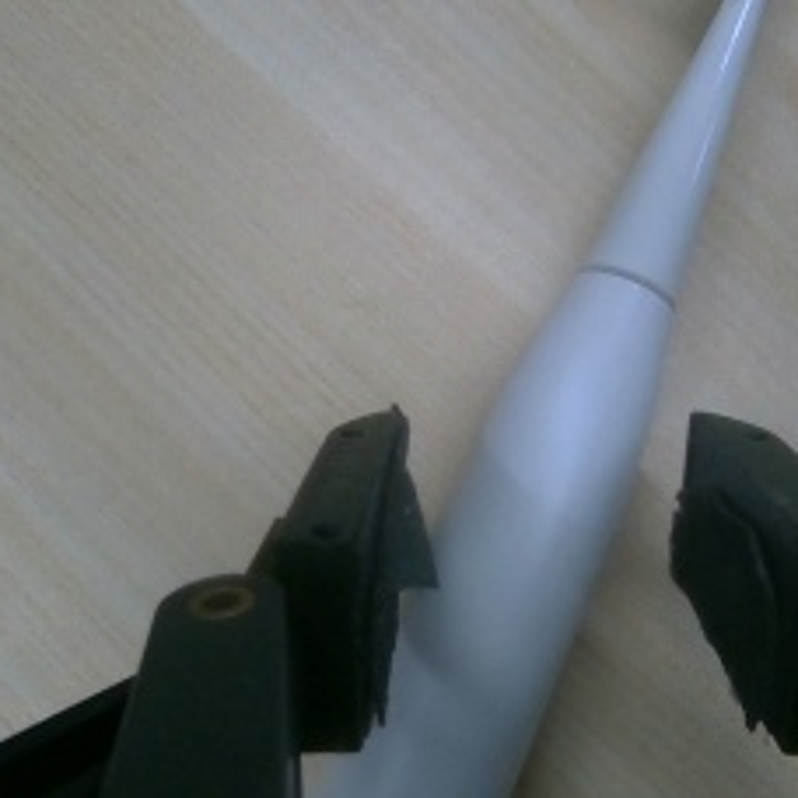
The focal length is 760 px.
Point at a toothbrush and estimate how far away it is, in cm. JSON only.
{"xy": [421, 789], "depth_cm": 9.4}
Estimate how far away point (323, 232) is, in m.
0.135
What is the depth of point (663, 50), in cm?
13.9
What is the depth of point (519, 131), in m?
0.137
